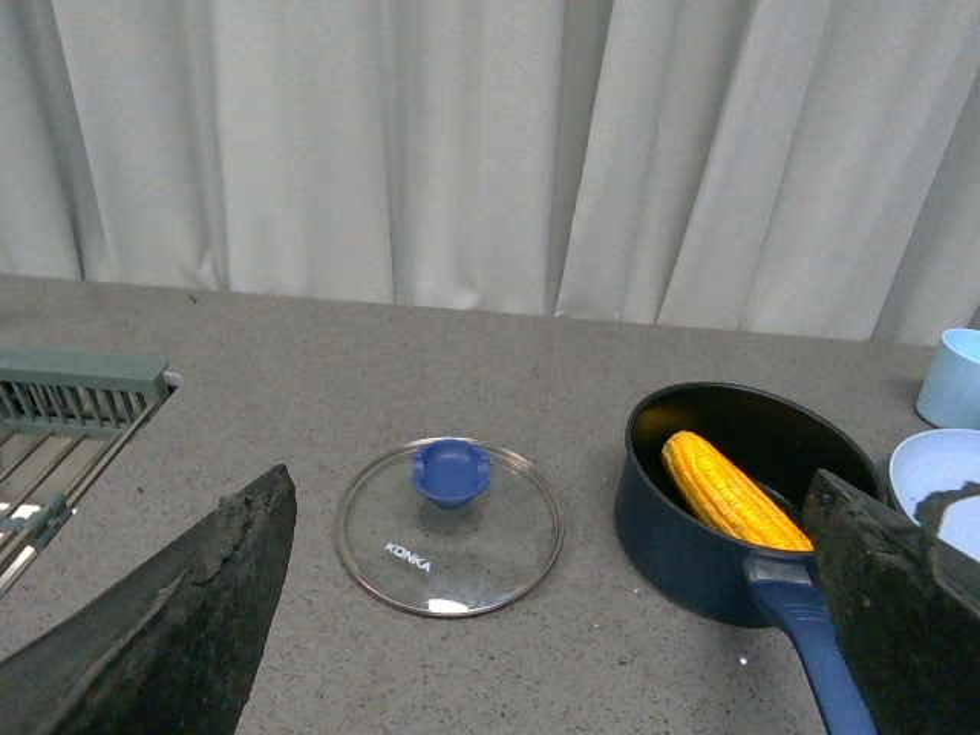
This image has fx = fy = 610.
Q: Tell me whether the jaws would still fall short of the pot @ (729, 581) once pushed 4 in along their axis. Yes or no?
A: Yes
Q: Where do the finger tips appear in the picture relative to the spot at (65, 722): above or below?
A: Above
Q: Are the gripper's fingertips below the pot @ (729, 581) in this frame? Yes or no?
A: No
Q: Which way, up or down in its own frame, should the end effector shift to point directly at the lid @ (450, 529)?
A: Down
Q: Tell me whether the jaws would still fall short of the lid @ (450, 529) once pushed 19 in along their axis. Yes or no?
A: No
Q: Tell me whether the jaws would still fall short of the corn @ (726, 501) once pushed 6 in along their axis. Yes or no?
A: Yes
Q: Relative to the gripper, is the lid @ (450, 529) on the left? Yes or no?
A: Yes
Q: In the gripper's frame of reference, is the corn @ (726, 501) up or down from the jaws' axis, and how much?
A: 21.2 cm down
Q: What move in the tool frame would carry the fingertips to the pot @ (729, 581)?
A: 13.9 cm right, 23.1 cm down, 18.4 cm forward
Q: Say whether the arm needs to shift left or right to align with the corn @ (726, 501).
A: Right
